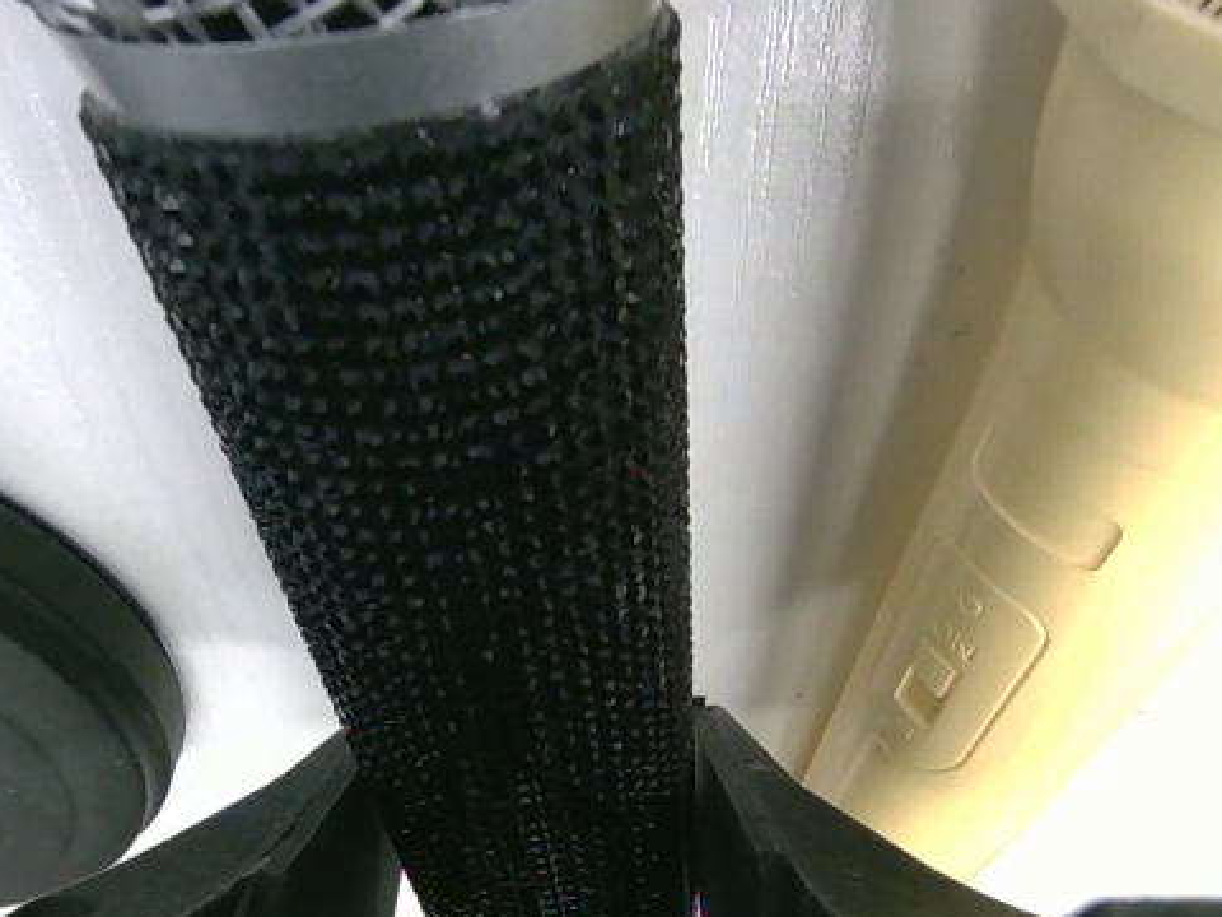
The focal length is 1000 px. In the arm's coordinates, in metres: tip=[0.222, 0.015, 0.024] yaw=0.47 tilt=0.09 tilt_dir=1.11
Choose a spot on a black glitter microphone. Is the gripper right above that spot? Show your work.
Black glitter microphone: pixel (398, 184)
Where the gripper would land: (552, 723)
Offset right in the picture ≈ -0.007 m
Offset up in the picture ≈ 0.095 m
Picture right, in the arm's axes = (cos(yaw), sin(yaw)) = (cos(0.47), sin(0.47)) = (0.892, 0.453)
Picture up, in the arm's axes = (-sin(yaw), cos(yaw)) = (-0.453, 0.892)
Move = offset right × picture right + offset up × picture up = -0.007 × (0.892, 0.453) + 0.095 × (-0.453, 0.892) = (-0.049, 0.082) m
Goal = tip + move = (0.222, 0.015) + (-0.049, 0.082) = (0.173, 0.097) m
Length of the move = √((-0.049)² + 0.082²) = 0.096 m
Lined up (within 0.02 m)? 0.096 ≥ 0.02, so no
